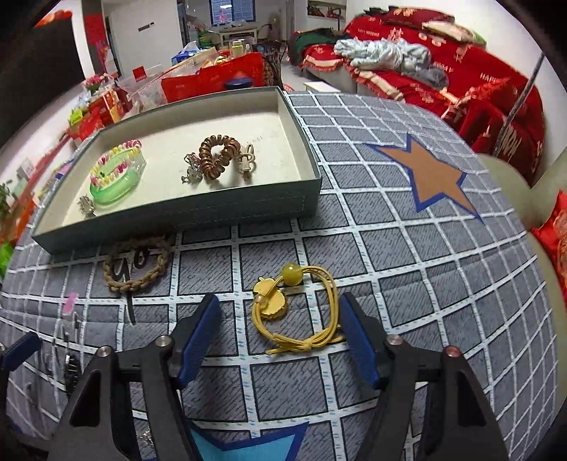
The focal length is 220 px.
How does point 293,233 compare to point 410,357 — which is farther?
point 293,233

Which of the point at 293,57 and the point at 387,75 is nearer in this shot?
the point at 387,75

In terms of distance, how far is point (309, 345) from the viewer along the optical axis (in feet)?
0.35

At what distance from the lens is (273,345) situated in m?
0.11

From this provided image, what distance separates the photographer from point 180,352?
0.225 feet

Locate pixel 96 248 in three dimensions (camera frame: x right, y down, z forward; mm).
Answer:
(-163, 6, 147)

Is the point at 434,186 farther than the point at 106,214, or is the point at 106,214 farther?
the point at 434,186

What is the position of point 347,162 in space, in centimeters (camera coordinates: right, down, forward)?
(7.0, -7.9, 19.9)

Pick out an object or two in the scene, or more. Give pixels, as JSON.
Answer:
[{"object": "yellow hair tie", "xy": [296, 312]}]

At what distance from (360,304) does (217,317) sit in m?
0.09

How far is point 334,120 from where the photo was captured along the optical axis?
0.832ft

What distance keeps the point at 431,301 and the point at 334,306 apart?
0.242ft

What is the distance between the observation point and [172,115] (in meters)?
0.24

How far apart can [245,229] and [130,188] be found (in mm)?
137

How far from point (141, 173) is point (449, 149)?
421 millimetres

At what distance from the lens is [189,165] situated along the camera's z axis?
196mm

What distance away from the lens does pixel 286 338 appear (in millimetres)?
108

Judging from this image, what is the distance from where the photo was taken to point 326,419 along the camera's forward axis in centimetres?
8.7
